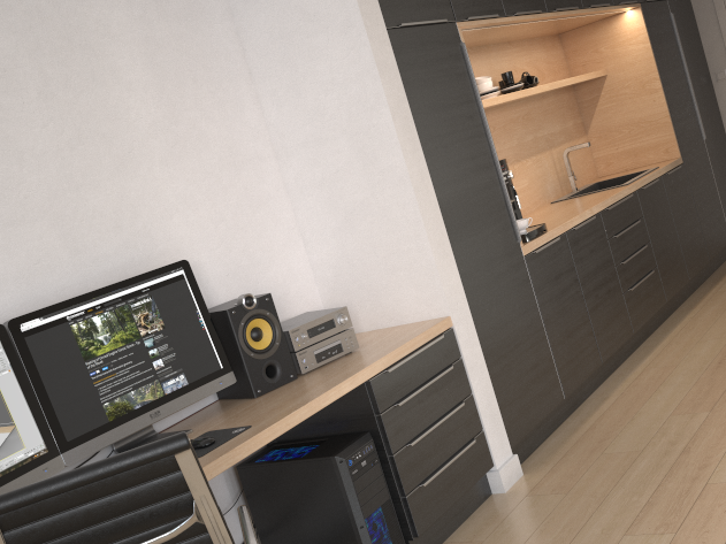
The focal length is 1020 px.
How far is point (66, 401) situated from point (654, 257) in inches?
154

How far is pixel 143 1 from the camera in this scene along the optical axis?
3.83 metres

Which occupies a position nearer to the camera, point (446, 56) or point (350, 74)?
point (350, 74)

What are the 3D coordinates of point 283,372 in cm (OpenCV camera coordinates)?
(-28, 36, 365)

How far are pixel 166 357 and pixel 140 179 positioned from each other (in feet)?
2.24

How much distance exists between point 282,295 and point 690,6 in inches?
192

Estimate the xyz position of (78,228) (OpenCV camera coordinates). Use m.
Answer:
(-0.93, -0.14, 3.40)

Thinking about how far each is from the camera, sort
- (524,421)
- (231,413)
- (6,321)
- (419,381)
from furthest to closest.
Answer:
(524,421) → (419,381) → (231,413) → (6,321)

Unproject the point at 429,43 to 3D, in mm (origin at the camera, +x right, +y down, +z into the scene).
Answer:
(281, -963, 4279)

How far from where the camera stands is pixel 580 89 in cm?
696

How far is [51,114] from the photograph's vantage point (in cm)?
339

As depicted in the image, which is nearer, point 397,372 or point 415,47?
point 397,372

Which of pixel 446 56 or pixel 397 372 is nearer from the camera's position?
pixel 397 372

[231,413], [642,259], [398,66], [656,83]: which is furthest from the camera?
[656,83]

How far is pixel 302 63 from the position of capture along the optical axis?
4093 mm

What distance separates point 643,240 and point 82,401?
12.3 ft

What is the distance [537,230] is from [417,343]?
1.27 m

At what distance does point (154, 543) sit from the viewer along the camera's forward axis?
2.19 m

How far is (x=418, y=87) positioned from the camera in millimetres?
4134

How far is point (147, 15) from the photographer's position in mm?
3829

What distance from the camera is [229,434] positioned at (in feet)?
10.3

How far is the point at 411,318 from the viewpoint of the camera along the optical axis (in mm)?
4116

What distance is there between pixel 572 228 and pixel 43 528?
3.50m
